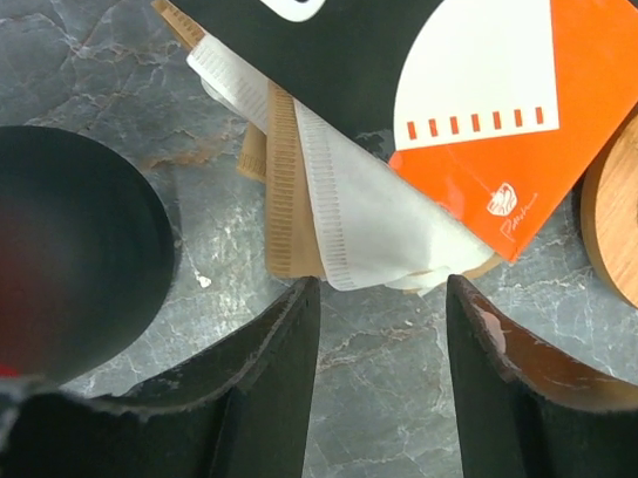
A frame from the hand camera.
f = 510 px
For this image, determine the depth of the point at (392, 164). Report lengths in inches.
5.9 in

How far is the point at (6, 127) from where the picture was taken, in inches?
7.2 in

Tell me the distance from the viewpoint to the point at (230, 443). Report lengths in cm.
6.7 cm

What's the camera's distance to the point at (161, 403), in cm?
6.9 cm

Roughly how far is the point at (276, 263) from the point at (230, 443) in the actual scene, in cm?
9.4 cm

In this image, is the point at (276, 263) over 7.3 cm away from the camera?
Yes

